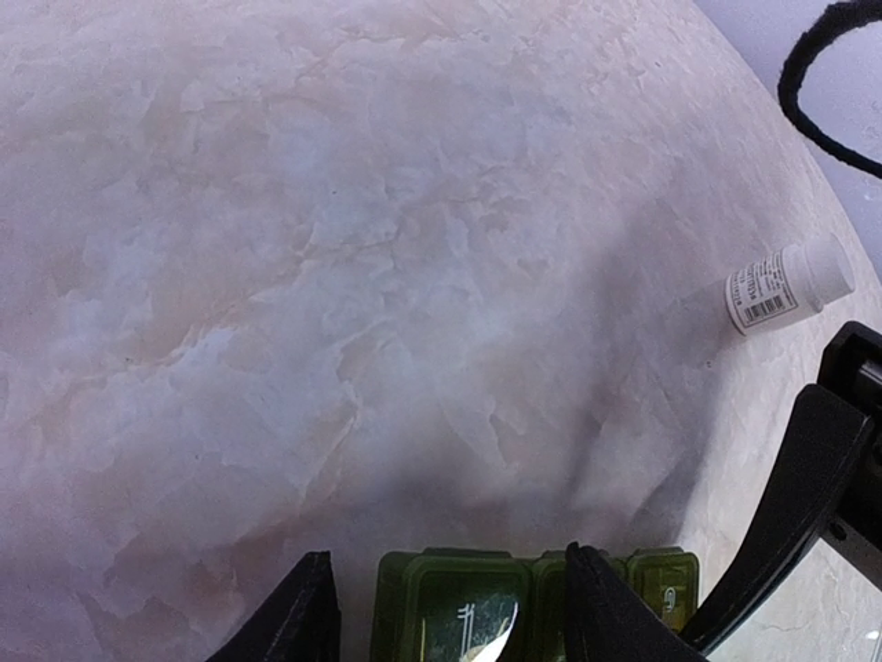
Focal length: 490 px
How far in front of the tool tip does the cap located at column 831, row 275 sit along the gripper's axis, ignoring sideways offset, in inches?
3.4in.

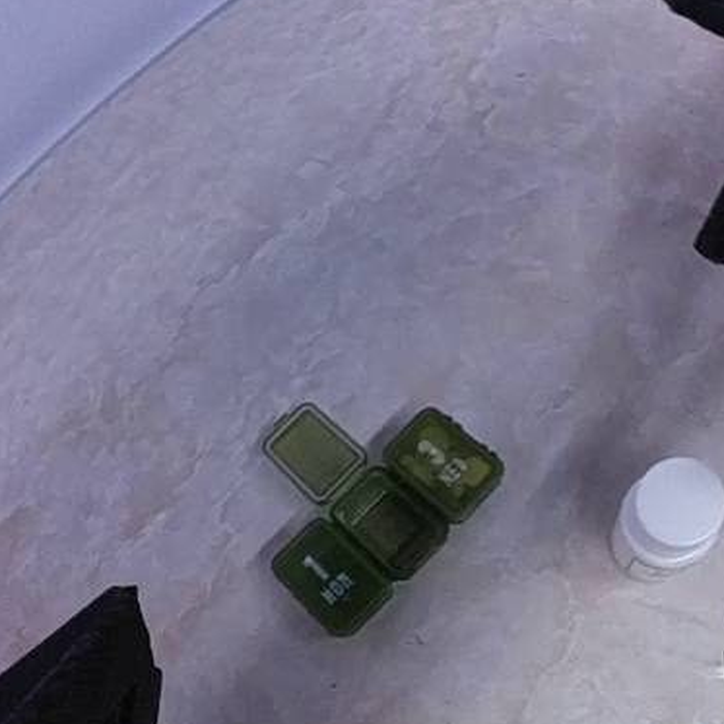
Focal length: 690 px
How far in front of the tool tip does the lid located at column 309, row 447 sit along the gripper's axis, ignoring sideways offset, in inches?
5.9in.

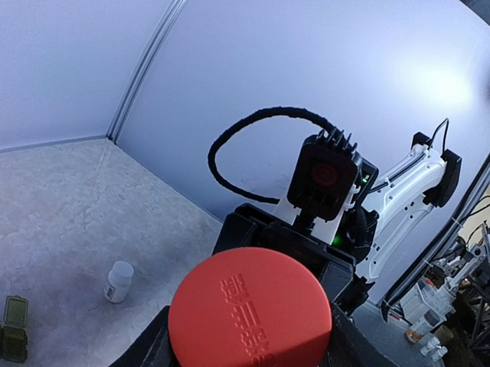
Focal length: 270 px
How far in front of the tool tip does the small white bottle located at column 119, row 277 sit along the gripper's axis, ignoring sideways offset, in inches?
6.5in.

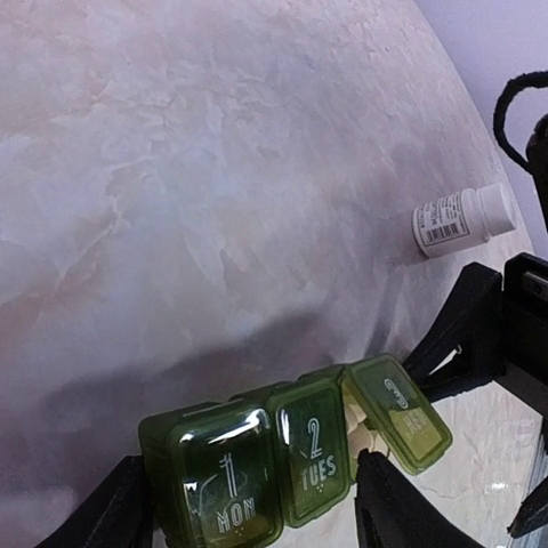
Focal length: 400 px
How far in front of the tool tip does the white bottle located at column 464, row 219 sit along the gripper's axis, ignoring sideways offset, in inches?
5.1in.

